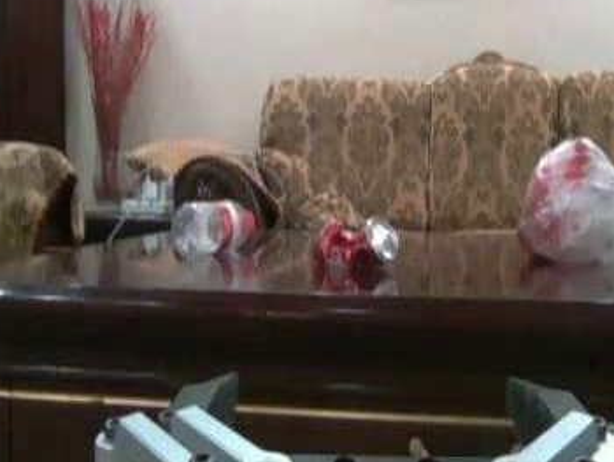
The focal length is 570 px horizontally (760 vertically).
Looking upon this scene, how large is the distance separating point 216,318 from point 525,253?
1.708 ft

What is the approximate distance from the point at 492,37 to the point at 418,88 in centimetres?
48.2

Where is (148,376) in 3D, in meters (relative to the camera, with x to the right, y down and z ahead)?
(-0.193, 0.132, 0.716)

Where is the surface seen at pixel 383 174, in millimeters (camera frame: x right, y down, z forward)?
(336, -188, 2468)

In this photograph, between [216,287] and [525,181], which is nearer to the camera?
[216,287]

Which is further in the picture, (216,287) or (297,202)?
(297,202)

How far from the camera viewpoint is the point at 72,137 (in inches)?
125.00

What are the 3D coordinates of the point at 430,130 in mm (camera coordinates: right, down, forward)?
(548, -335, 2477)

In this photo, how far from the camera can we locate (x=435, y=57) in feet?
9.016

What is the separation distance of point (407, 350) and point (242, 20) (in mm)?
2530

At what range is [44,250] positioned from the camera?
157.9 cm

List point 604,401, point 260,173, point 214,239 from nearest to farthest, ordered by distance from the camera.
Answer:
point 604,401
point 214,239
point 260,173

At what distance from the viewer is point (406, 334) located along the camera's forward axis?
0.622 meters

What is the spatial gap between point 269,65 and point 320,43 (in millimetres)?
278

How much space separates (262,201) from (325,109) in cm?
69.0

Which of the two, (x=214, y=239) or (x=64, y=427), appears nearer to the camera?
(x=64, y=427)

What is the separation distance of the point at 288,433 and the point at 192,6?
261.8cm

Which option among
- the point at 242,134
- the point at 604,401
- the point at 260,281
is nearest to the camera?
the point at 604,401

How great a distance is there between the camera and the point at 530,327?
59.1 centimetres

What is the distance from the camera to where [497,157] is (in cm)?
237.3

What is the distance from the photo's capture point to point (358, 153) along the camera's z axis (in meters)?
2.501

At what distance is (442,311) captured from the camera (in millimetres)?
608

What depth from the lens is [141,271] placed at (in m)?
0.801
